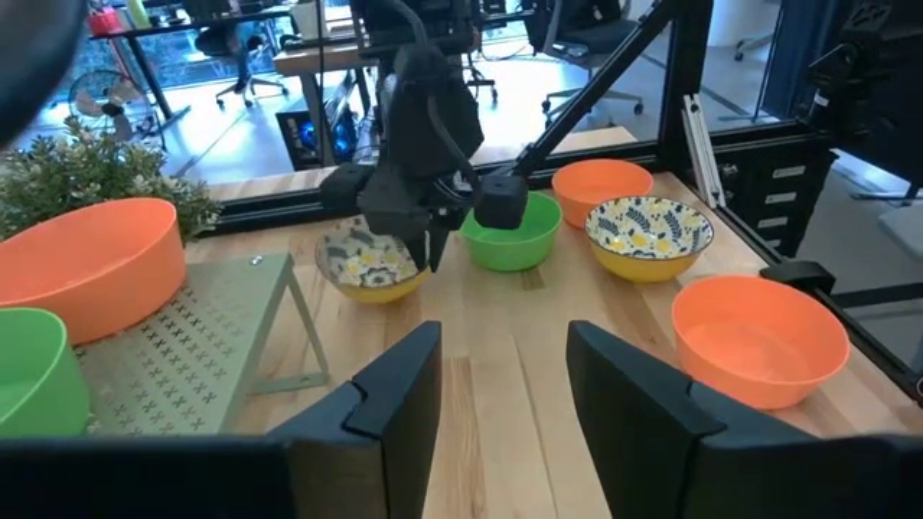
Judging by depth from the camera, is the green bowl at 508,251 farther or closer than the orange bowl at 91,283?
Options: closer | farther
farther
Is the patterned bowl at 649,232 skinnier than 2 inches?
Options: Yes | No
No
Moving the green bowl at 508,251 horizontally to reach the patterned bowl at 649,232: right or left?
Options: right | left
right
Which direction, right or left, would a robot push the patterned bowl at 649,232 to get it to the orange bowl at 91,283?
Options: right | left
left
To get the orange bowl at 91,283 over to the patterned bowl at 649,232, would it have to move closer to the camera or farther from the camera?
Options: closer | farther
farther
